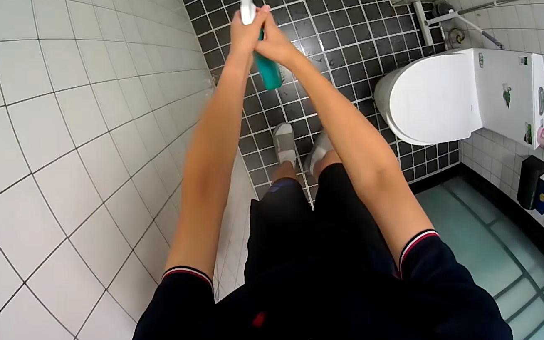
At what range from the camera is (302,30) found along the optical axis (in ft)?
3.709

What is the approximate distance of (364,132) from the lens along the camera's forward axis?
1.136ft

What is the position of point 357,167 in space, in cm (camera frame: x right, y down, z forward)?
(12.1, -0.3, 35.1)

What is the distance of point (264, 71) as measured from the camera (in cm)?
55.6

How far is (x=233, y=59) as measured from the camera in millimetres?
416

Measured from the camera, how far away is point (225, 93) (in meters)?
0.405

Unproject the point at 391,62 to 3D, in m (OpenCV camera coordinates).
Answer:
(0.660, -0.560, 1.190)

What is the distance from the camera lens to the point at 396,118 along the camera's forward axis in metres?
0.888

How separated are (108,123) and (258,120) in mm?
984

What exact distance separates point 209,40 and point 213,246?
121.7cm

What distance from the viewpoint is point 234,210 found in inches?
38.76

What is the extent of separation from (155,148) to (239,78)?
0.923 feet

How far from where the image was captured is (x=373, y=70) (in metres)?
1.218

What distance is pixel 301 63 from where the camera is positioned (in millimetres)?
411

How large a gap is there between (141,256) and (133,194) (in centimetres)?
12.1

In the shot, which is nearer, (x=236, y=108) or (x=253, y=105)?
(x=236, y=108)

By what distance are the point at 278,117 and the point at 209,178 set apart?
1014 millimetres

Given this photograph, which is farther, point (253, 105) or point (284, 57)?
point (253, 105)

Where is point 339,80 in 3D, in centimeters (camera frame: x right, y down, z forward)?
(35.8, -45.4, 123.9)

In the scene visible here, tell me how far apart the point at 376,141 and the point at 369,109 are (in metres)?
1.092
